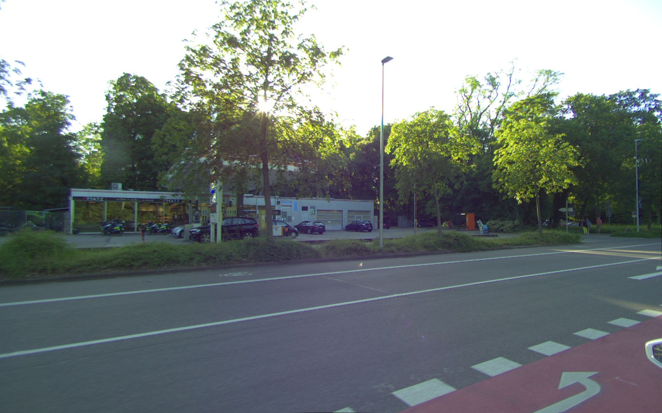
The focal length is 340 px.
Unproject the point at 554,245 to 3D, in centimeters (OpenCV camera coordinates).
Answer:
(1213, 191, 1861)

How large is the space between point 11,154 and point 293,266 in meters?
57.9

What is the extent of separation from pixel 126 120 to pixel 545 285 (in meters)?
56.5

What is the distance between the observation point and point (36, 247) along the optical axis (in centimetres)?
960

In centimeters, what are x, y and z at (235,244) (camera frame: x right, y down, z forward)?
(-355, 124, 1229)

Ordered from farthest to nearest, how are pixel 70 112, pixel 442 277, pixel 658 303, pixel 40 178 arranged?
pixel 70 112 → pixel 40 178 → pixel 442 277 → pixel 658 303

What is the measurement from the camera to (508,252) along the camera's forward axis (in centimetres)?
1480

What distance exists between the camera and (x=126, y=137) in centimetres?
4624

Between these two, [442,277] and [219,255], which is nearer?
[442,277]

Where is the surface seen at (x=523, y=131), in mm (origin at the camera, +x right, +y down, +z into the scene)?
(12489, -4866, 22327)

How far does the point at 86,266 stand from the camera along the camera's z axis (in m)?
9.59

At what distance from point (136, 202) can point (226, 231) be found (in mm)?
27379

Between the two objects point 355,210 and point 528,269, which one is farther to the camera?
point 355,210

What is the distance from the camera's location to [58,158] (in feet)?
138

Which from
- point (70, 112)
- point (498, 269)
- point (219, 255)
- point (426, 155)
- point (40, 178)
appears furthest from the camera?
point (70, 112)

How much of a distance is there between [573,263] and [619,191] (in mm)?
29739

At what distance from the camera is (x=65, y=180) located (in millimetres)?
43803

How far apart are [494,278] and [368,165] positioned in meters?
55.8

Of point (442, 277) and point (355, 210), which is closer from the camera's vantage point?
point (442, 277)

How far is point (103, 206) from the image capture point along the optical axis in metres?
32.8

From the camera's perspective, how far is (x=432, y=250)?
53.2ft

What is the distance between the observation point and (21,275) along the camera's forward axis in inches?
343

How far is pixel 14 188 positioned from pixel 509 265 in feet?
194
